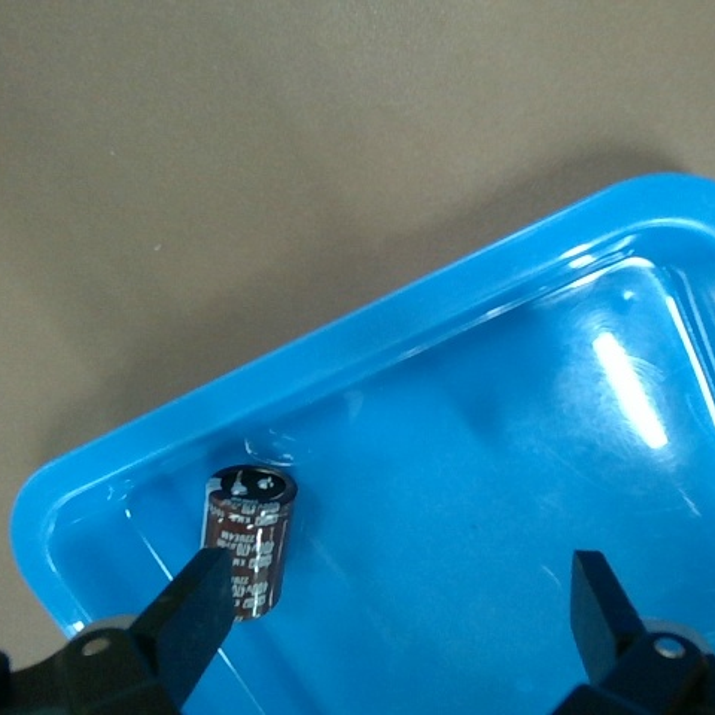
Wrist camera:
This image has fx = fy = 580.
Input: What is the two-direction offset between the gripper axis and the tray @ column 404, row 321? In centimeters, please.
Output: right 0.1 / up 7.4
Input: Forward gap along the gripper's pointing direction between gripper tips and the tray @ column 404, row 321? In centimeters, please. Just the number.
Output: 0.5
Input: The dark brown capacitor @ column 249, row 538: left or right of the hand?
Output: left
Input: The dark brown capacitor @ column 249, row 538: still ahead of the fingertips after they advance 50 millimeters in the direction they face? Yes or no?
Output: No.
